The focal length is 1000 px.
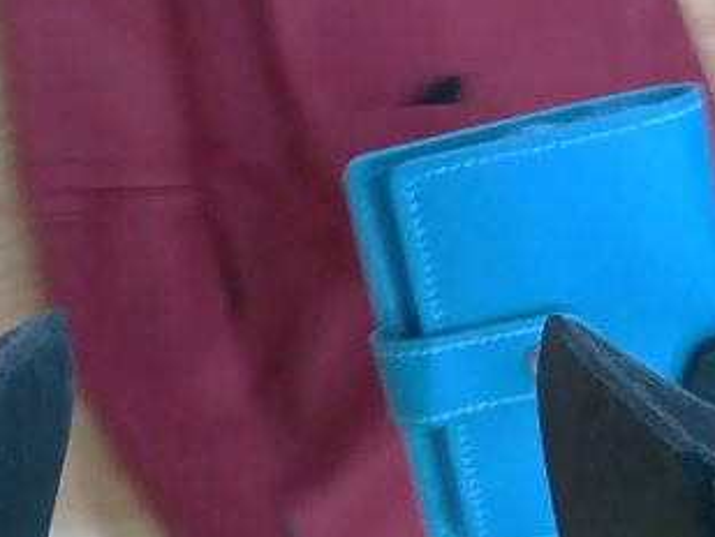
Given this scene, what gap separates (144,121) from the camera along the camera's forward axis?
0.346 m

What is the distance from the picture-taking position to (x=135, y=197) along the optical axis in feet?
1.119

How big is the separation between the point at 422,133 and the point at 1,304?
0.155 meters

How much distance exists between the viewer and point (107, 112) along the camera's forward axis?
1.113 feet

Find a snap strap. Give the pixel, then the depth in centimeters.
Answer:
(463, 376), 22.7 centimeters

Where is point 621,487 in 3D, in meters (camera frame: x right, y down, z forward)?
(0.029, 0.024, 0.112)

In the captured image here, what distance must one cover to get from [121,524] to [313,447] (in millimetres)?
75

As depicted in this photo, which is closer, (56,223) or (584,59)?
(56,223)

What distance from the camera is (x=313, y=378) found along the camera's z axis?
13.64 inches

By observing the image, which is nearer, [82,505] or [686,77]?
[82,505]

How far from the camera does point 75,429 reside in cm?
34.6

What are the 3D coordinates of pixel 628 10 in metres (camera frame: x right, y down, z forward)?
(0.117, -0.112, 0.433)

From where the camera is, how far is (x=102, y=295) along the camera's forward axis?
12.91 inches

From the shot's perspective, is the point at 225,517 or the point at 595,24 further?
the point at 595,24

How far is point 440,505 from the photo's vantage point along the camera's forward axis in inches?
9.76

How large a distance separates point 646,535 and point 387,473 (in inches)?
9.71

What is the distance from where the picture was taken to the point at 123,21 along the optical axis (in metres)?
0.345

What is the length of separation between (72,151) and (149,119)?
0.100 ft
